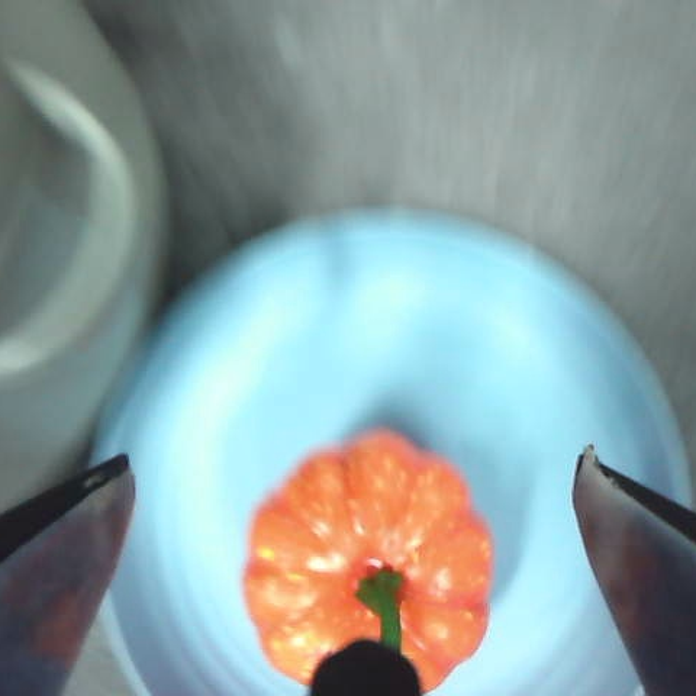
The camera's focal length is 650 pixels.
axial distance tip to the blue plate @ (422, 325) - 12.4 cm
the blue plate @ (422, 325) left/right of gripper - right
